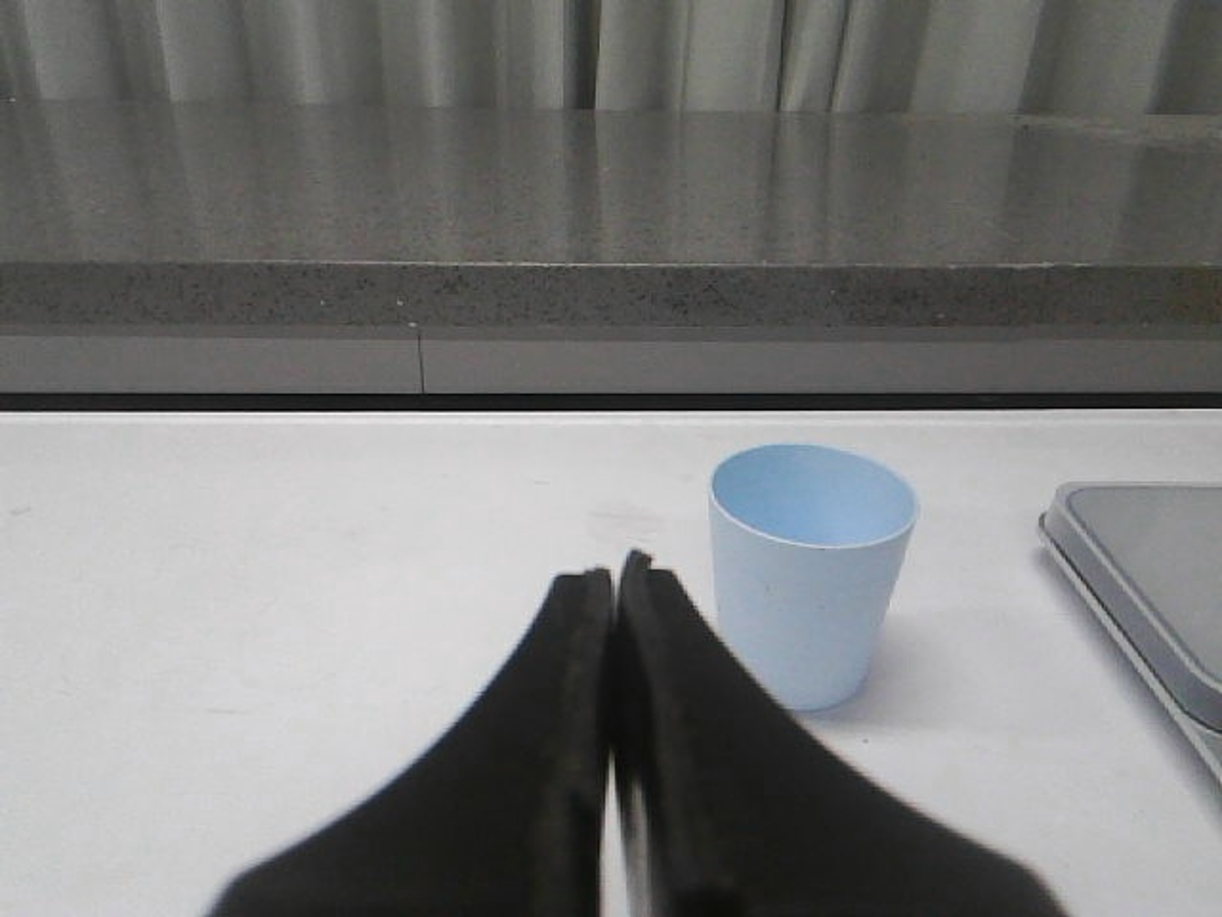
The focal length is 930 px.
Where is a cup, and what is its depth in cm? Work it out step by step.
Position in the image: (810, 568)
Opposite edges: (711, 546), (888, 601)
Apparent span = sqrt((888 - 711)^2 + (601 - 546)^2) = 185 px
True span ≈ 6.6 cm
Distance from the camera = focal length * true span / apparent span = 930 * 6.6 / 185 = 33.2 cm
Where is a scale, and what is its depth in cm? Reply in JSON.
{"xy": [1146, 575], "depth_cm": 37.7}
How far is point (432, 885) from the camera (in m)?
0.06
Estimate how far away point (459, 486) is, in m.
0.51
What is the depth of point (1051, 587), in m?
0.43
